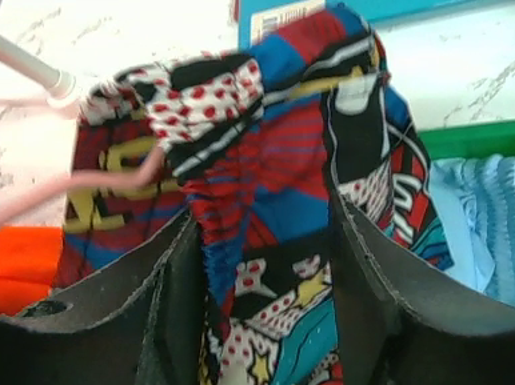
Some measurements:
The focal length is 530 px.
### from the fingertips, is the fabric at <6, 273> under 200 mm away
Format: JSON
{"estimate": false}

